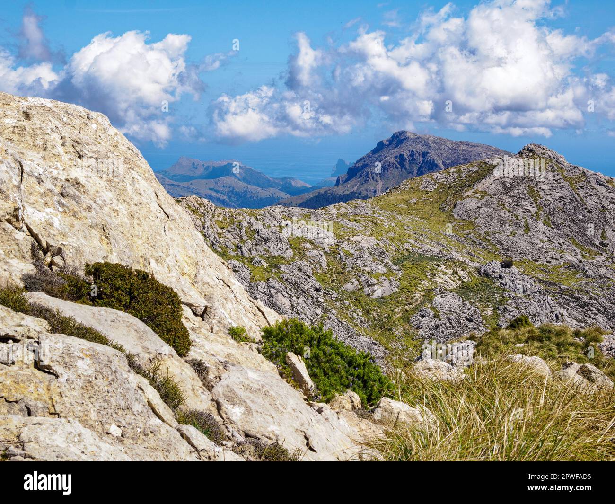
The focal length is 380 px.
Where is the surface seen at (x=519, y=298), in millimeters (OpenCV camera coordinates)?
(44826, 9795, 79812)

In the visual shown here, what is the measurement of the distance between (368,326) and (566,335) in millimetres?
36929

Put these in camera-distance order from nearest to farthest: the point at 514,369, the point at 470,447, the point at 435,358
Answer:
the point at 470,447
the point at 514,369
the point at 435,358

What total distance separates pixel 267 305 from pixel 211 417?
2037 inches

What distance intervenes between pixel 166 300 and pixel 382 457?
9.30 meters

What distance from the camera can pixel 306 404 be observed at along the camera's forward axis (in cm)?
1178

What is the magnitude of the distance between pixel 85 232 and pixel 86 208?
1.31 m

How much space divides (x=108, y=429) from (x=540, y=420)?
735cm

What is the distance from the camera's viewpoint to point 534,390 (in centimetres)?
796

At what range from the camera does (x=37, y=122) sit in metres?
16.8

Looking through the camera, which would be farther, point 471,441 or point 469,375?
point 469,375

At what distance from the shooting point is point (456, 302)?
2968 inches

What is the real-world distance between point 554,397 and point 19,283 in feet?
45.7

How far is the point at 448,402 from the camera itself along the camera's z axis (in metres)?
8.10

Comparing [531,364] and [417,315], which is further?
[417,315]

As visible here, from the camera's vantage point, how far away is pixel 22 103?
17.5m

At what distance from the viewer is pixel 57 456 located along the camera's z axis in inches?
204

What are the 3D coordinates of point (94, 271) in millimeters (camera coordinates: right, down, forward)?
(-7195, 672, 12781)

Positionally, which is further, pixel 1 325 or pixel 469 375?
pixel 469 375

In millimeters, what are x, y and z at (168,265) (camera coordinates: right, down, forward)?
(-6587, 651, 17922)

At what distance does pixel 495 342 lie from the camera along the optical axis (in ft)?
94.2

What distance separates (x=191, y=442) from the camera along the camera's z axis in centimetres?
693

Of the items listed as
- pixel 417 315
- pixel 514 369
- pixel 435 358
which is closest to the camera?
pixel 514 369
